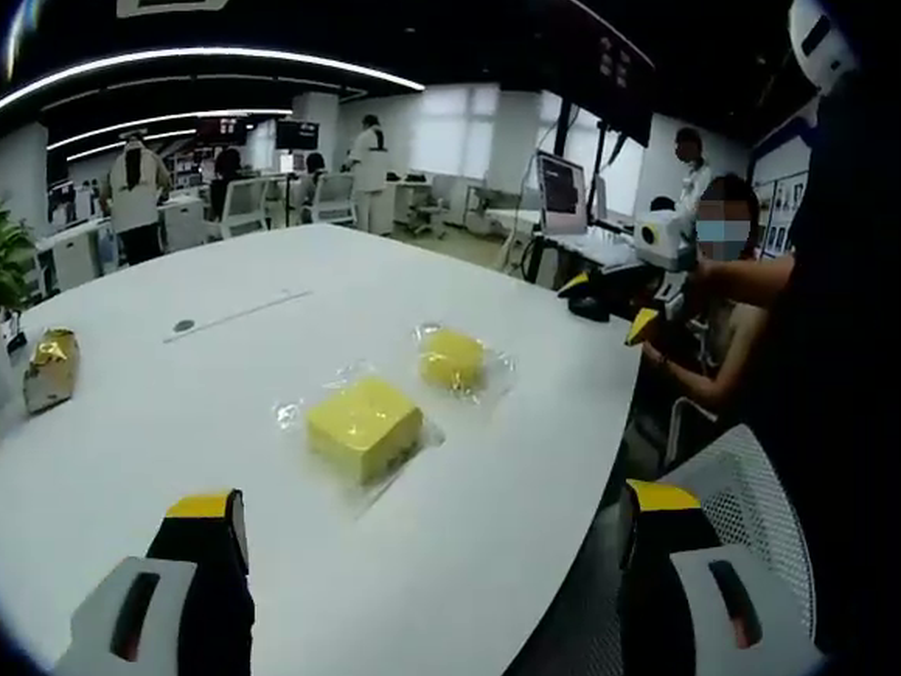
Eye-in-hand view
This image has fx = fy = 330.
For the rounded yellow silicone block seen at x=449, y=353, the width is 7.2 cm.
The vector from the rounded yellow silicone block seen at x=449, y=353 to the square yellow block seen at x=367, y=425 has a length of 15.1 cm.
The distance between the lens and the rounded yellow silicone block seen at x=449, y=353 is 38.7 cm.
